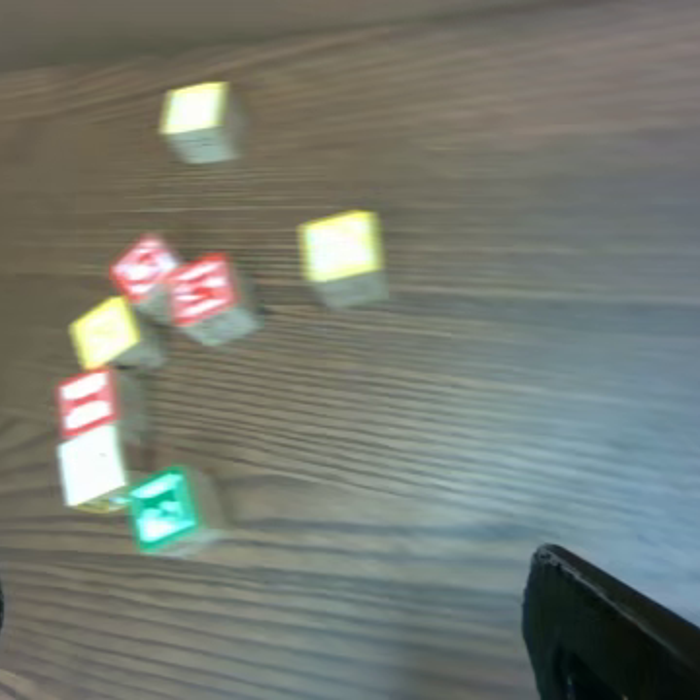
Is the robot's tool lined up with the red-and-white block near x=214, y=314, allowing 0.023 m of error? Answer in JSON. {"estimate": false}
